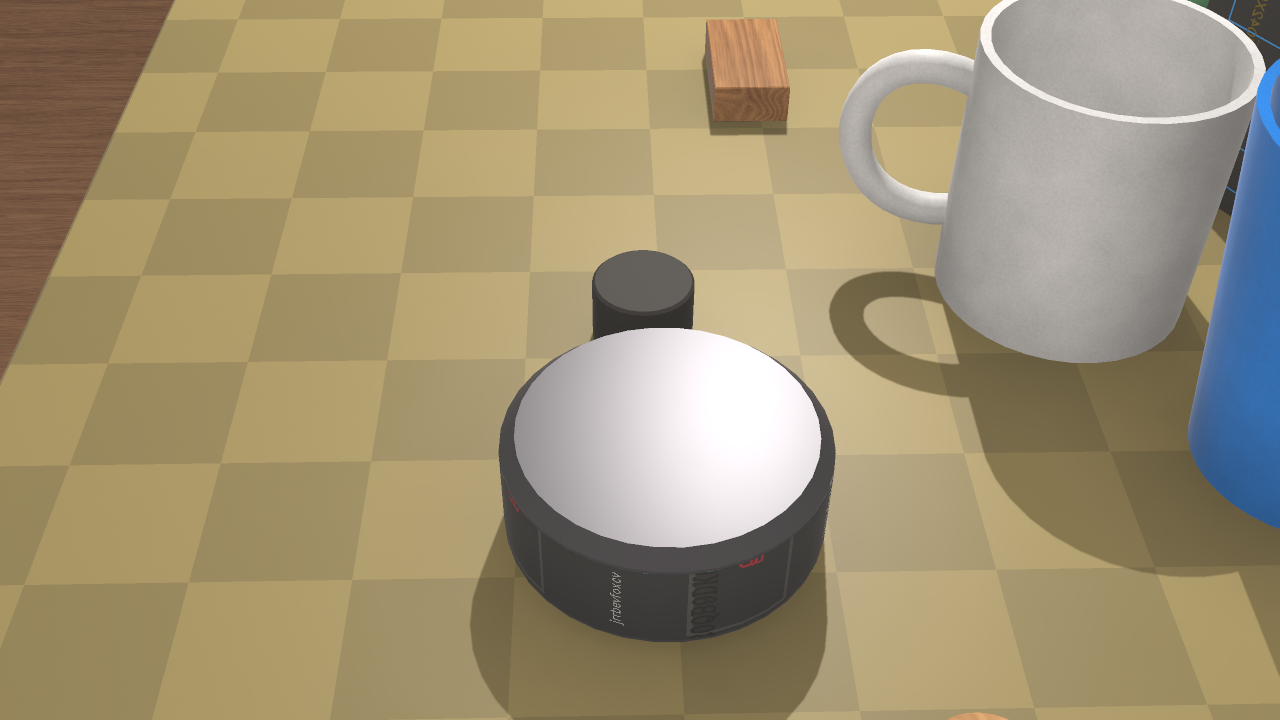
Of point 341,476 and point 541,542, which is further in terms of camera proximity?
point 341,476

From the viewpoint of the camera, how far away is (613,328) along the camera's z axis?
40.6 cm

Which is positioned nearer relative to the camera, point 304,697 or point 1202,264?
point 304,697

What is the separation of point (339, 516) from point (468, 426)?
46 mm

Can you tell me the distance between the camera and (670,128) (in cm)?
51.0

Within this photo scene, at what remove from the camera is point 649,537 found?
32.0 cm

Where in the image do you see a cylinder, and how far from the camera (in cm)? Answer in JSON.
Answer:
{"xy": [641, 293], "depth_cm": 40.6}

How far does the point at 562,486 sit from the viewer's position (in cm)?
33.1

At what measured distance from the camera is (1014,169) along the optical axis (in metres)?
0.387

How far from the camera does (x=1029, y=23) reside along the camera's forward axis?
0.418 meters

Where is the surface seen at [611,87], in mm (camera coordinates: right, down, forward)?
(-11, -105, 530)

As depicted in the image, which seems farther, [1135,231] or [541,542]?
[1135,231]

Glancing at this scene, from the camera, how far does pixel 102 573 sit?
0.355 meters

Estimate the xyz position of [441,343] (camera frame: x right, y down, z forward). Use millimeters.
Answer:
(-61, -5, 421)

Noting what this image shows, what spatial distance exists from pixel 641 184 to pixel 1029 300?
14.4 cm

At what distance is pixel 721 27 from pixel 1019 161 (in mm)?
184

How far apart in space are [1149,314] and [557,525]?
0.647 ft

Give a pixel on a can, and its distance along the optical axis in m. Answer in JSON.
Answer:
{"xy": [666, 483], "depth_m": 0.332}

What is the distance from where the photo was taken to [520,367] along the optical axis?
41.4 centimetres
